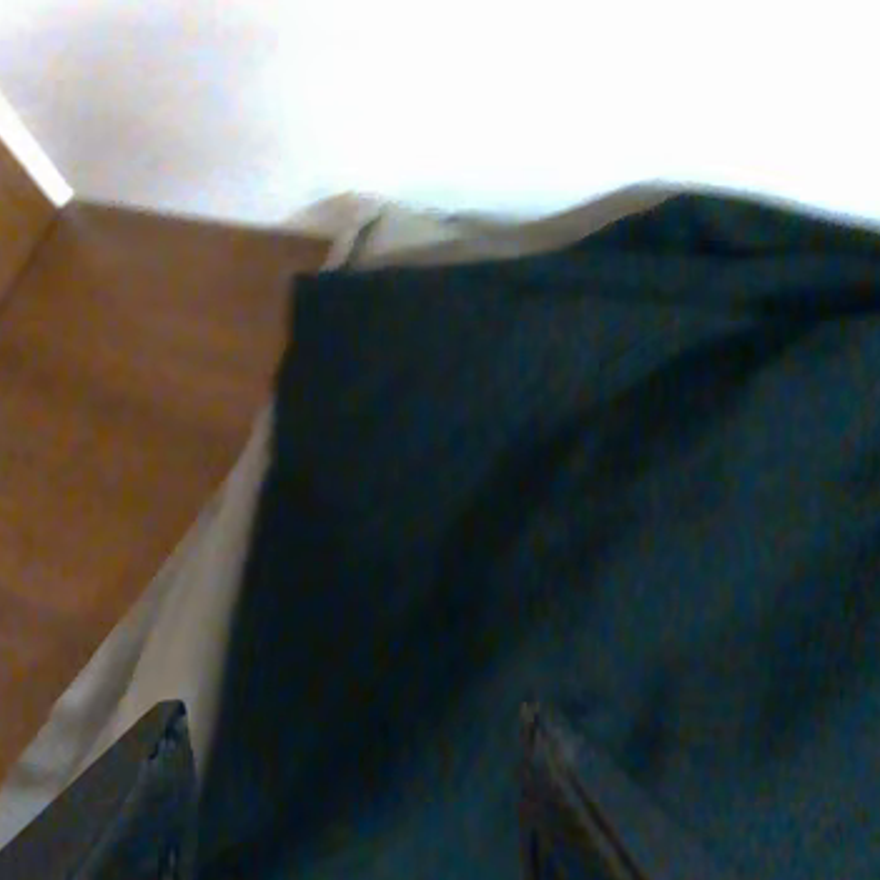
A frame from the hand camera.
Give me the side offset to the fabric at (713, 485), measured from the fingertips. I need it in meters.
0.092 m to the right

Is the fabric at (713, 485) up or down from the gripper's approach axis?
Down

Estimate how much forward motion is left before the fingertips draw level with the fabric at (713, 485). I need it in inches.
About 4.6 in

